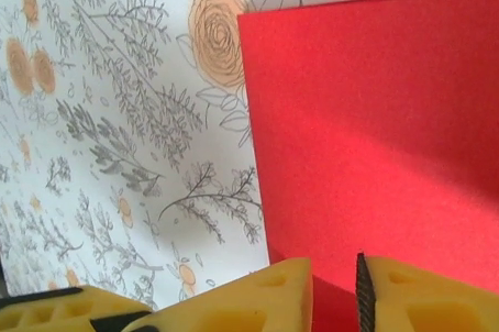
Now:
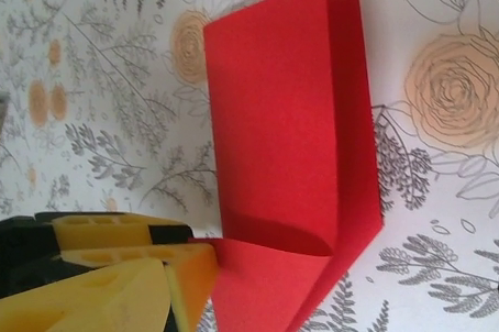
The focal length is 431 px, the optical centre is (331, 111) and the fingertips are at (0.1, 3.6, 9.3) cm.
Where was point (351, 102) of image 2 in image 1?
[493, 171]
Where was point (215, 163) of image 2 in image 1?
[261, 195]
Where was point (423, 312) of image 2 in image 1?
out of view
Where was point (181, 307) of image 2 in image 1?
out of view
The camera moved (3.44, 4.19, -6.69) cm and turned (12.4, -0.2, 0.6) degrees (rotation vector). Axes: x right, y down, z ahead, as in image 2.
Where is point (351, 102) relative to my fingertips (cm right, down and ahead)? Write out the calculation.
Match in image 1: (493, 171)
Lens distortion: small
Without the rotation = (493, 171) rotated by (-12.4, 0.2, -0.6) degrees = (505, 269)
Shift in y = 269 − 102 = 167 px
Pixels from centre = 269 − 111 = 158 px
Depth = (focal length × move down − pixels from centre × move ahead) / shift = (431 × 4.19 − 158 × (-6.69)) / 167 = (1805.89 − (-1057.02)) / 167 = 2862.91 / 167 = 17.1 cm
Right of the camera = (x − centre x) × depth / focal length = (351 − 331) × 17.1 / 431 = 0.8 cm
Down from the camera = (y − centre y) × depth / focal length = (102 − 111) × 17.1 / 431 = -0.4 cm
Offset = (right, down, depth) − fingertips = (0.8, -0.4, 17.1) − (0.1, 3.6, 9.3) = (0.7, -4.0, 7.8) cm
Would the fingertips close on that exact spot? no
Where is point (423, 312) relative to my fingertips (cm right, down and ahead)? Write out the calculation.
Match in image 1: out of view, so can't triangulate
Depth by eye ≈ 15.9 cm
Right of the camera = (x − centre x) × depth / focal length = (423 − 331) × 15.9 / 431 = 3.4 cm
Down from the camera = (y − centre y) × depth / focal length = (312 − 111) × 15.9 / 431 = 7.4 cm
Offset = (right, down, depth) − fingertips = (3.4, 7.4, 15.9) − (0.1, 3.6, 9.3) = (3.3, 3.8, 6.6) cm
Would the fingertips close on that exact spot? no
